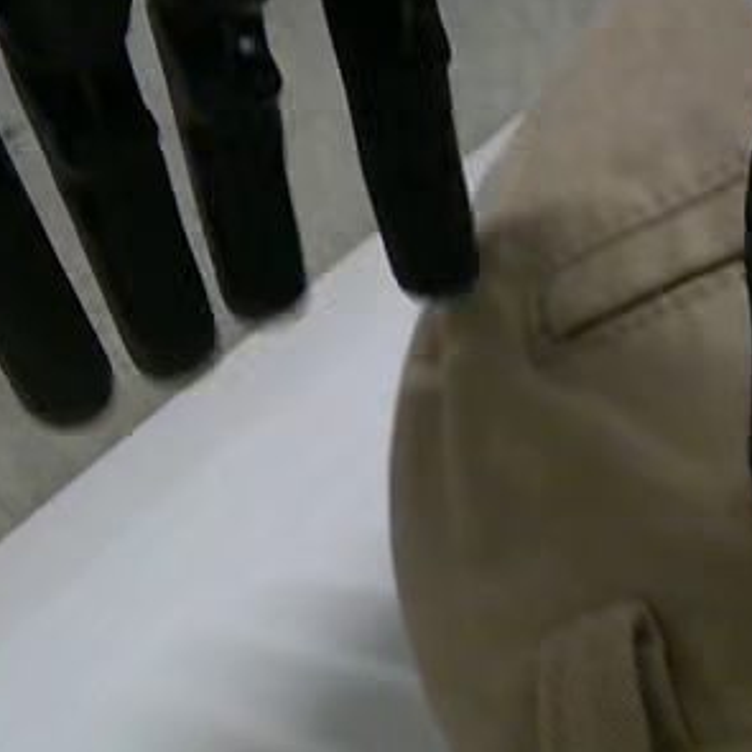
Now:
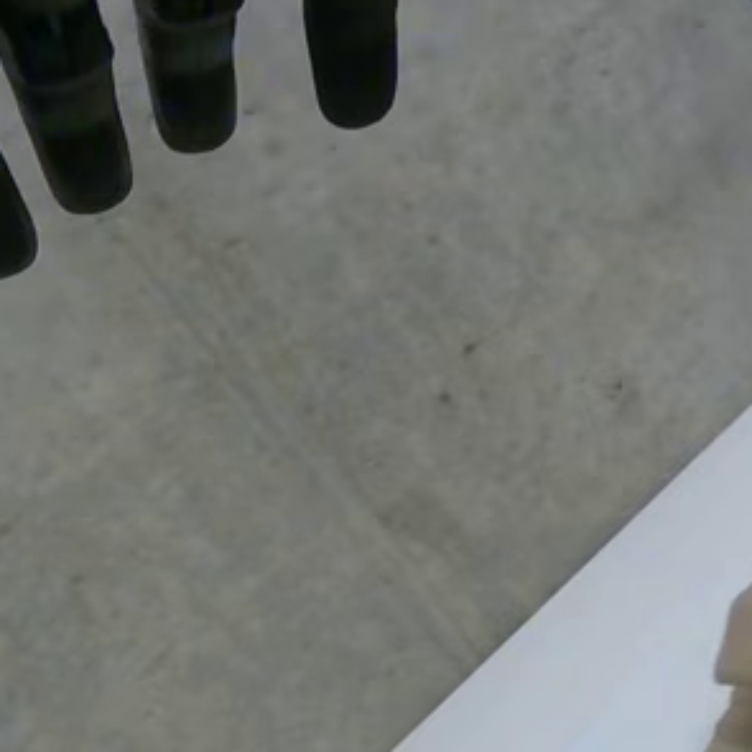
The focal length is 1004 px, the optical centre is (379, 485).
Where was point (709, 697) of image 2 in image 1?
[216, 527]
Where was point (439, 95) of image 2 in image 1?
out of view
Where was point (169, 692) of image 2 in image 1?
out of view
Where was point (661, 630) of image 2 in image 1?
[198, 466]
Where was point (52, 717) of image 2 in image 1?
out of view
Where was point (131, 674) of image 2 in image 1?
out of view
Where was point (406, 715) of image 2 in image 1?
out of view
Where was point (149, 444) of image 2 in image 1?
out of view
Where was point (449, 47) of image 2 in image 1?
out of view
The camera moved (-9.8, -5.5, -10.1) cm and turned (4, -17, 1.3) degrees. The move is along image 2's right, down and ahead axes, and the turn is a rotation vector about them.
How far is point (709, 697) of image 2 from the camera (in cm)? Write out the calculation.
Same point in image 1: (216, 527)
Lens distortion: small
Corrected for the turn = (216, 527) rotated by (-4, 17, -1.3) degrees = (518, 598)
Parallax in x = 518 - 709 = -191 px
Pixels from centre = 518 - 379 = 139 px
Depth = (focal length × move right - pixels from centre × move ahead) / parallax = (1004 × (-9.8) - 139 × (-10.1)) / (-191) = (-9839.2 - (-1403.9)) / (-191) = -8435.3 / (-191) = 44.2 cm
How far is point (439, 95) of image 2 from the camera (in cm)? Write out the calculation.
Same point in image 1: out of view, so can't triangulate
Estimated depth ≈ 69.7 cm
